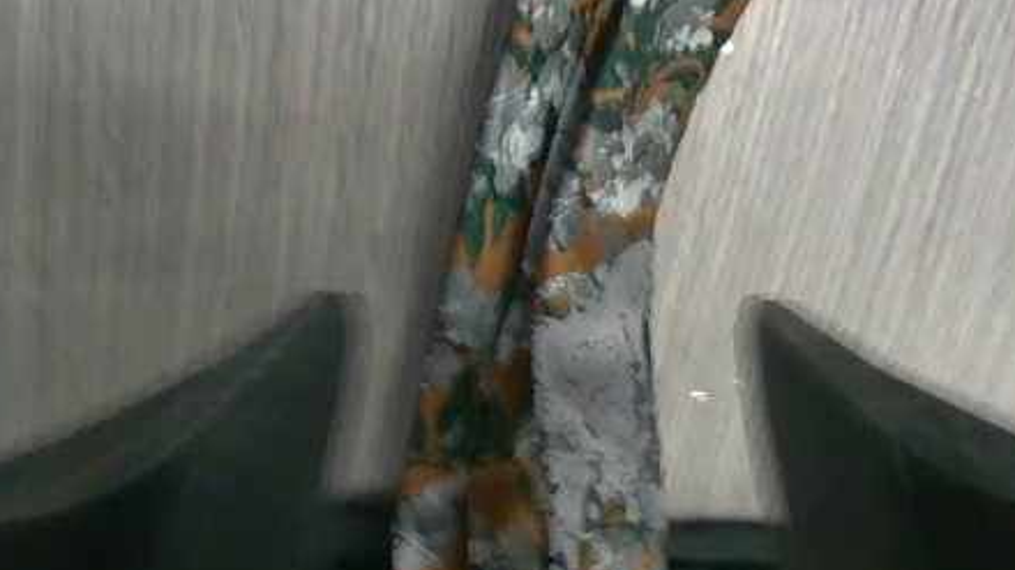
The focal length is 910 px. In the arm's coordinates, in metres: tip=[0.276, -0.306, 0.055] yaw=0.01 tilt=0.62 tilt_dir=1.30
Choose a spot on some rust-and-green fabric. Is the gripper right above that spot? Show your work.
Rust-and-green fabric: at (529, 534)
Spot straight below the gripper: (524, 263)
Gap right in the image ≈ -0.002 m
Gap up in the image ≈ -0.053 m
Image right, in the arm's axes = (cos(yaw), sin(yaw)) = (cos(0.01), sin(0.01)) = (1.000, 0.010)
Image up, in the arm's axes = (-sin(yaw), cos(yaw)) = (-0.010, 1.000)
Move = gap right × image right + gap up × image up = -0.002 × (1.000, 0.010) + (-0.053) × (-0.010, 1.000) = (-0.001, -0.053) m
New position = tip + move = (0.276, -0.306) + (-0.001, -0.053) = (0.275, -0.359) m
Distance to move = √((-0.001)² + (-0.053)²) = 0.053 m
Lined up (within 0.02 m)? 0.053 ≥ 0.02, so no
